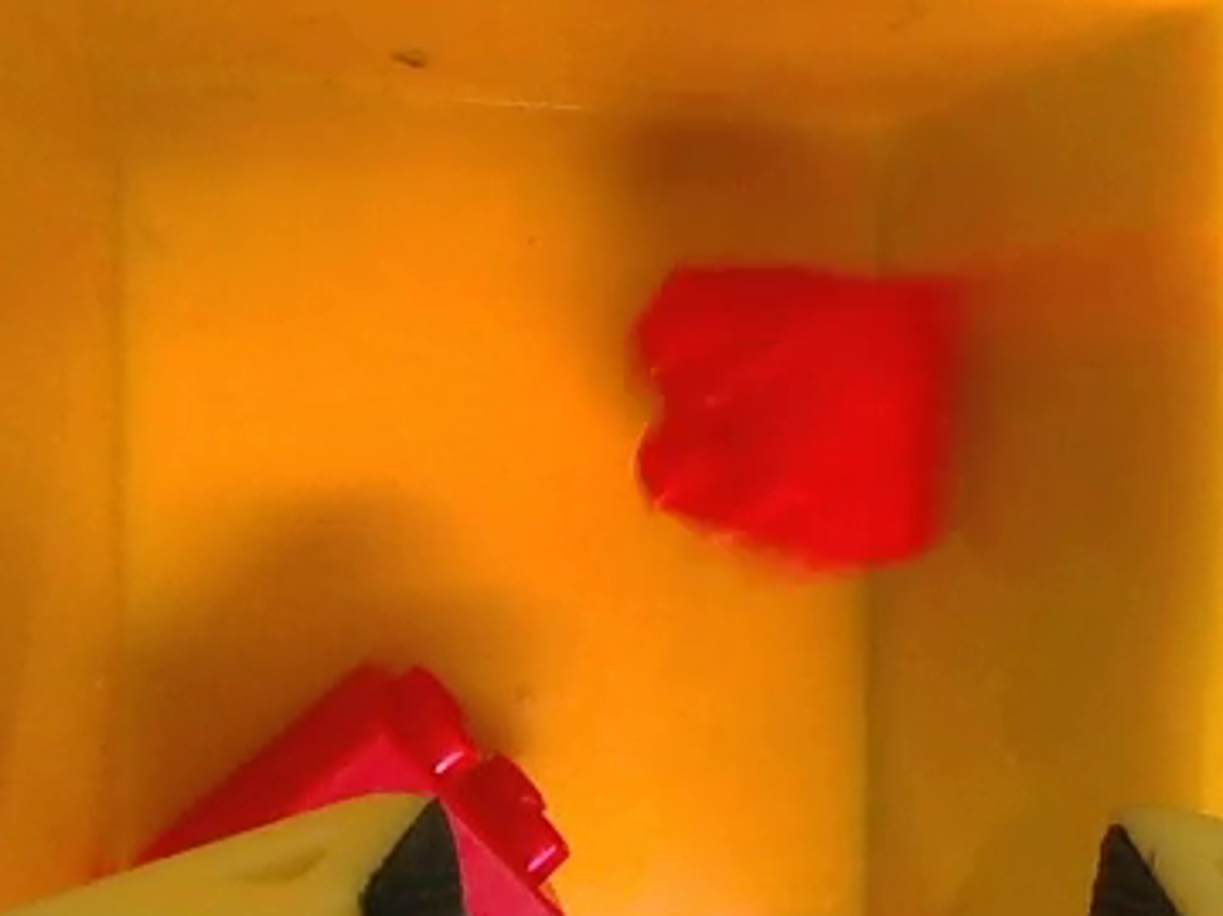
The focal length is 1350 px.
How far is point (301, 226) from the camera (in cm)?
16.6
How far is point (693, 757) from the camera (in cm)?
18.5
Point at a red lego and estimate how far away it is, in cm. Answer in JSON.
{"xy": [798, 437], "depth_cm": 16.2}
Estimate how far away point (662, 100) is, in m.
0.17
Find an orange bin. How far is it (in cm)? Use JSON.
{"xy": [253, 131], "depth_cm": 16.3}
